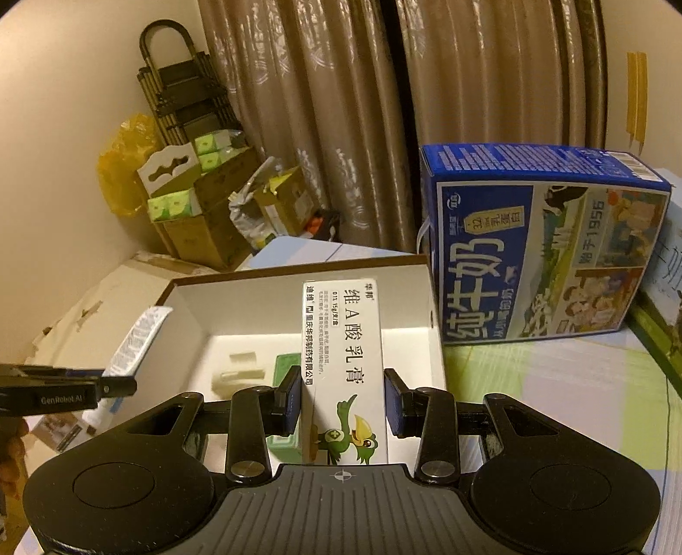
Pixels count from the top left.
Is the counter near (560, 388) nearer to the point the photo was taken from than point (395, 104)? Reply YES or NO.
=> YES
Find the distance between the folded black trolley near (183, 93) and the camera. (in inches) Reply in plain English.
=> The depth of the folded black trolley near (183, 93) is 56.2in.
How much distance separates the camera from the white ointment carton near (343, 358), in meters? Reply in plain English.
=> The camera is separated from the white ointment carton near (343, 358) by 0.132m.
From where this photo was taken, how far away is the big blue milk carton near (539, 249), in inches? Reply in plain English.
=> From the lens, the big blue milk carton near (539, 249) is about 10.9in away.
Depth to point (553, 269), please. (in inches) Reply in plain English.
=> The depth of point (553, 269) is 11.3in.
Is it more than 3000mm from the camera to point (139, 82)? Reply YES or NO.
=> NO
